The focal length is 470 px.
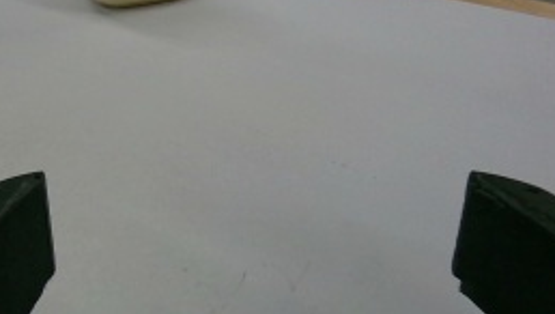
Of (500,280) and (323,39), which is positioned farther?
(323,39)

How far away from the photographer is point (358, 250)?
0.624ft

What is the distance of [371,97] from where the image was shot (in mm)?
274

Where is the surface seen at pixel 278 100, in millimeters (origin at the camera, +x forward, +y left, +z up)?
(264, 0, 32)

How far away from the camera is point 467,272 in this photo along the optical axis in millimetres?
96

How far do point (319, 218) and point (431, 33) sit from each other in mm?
204

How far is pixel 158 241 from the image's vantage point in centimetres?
18.0

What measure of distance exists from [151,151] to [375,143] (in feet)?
0.364

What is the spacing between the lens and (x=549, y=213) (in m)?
0.082

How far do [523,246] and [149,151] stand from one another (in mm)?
171

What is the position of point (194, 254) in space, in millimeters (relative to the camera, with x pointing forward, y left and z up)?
(178, 32, -38)

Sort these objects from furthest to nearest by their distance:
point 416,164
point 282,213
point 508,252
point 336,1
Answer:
point 336,1 > point 416,164 > point 282,213 > point 508,252

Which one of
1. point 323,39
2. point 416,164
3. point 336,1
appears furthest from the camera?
point 336,1

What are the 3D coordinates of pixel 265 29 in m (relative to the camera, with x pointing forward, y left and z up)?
(0.327, 0.009, 0.089)

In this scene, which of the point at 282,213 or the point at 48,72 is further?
the point at 48,72

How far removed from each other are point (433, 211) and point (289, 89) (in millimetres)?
106

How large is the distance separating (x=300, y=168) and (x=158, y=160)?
0.067 m

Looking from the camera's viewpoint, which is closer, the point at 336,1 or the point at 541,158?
the point at 541,158

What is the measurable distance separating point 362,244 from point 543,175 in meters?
0.105

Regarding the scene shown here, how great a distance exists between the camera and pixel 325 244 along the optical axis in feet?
0.626

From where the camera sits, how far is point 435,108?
10.70 inches

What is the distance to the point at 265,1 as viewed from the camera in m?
0.363

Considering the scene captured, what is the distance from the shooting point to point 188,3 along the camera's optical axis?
0.349m
